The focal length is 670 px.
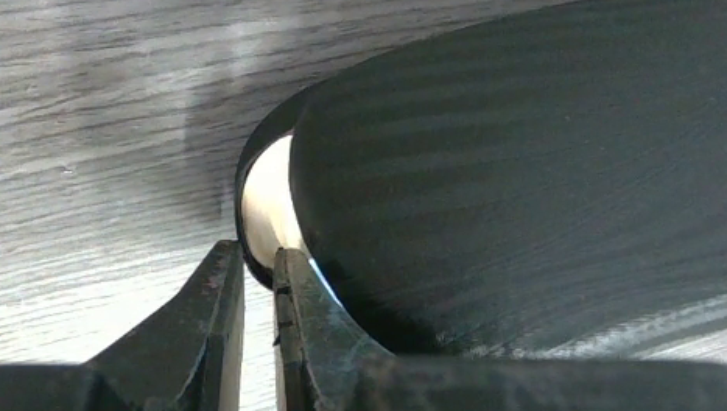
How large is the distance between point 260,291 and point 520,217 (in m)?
0.066

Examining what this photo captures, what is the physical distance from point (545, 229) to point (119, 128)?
3.56 inches

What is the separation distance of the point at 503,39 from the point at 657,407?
126 mm

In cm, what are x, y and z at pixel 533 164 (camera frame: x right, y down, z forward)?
(3.6, -0.9, 15.1)

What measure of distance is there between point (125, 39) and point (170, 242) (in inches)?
1.95

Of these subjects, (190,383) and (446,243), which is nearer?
(190,383)

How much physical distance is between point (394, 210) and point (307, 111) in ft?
0.090

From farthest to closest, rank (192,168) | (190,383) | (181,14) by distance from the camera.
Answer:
(192,168) → (181,14) → (190,383)

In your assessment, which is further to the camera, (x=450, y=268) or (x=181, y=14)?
(x=450, y=268)

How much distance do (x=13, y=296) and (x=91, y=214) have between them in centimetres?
2.6

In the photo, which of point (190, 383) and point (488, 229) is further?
point (488, 229)

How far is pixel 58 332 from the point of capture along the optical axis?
0.487 ft

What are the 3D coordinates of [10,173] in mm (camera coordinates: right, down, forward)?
(-68, -6, 121)

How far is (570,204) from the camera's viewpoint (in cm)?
15.1

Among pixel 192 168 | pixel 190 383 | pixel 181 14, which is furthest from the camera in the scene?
pixel 192 168

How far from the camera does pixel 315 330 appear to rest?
95mm

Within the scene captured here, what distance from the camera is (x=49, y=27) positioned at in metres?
0.109

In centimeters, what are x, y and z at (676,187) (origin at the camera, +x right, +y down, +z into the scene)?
(6.7, -0.4, 15.7)

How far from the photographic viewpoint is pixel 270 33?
0.421ft

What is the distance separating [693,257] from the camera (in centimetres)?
15.6

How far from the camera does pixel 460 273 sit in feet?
0.462

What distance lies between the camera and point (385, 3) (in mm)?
137

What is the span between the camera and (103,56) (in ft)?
0.380
